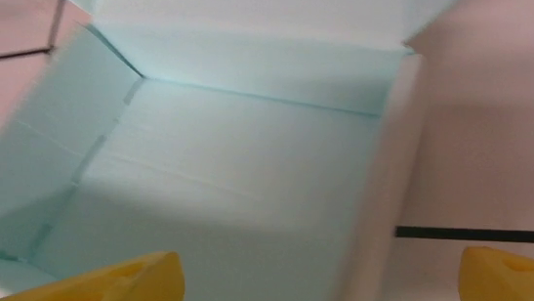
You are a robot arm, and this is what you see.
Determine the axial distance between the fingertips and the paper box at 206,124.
Around 96 mm.
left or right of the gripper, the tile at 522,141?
Right.
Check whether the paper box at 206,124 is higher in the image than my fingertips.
Yes.
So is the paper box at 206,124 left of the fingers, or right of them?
Left.
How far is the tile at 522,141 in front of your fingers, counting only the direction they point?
Around 52 mm.
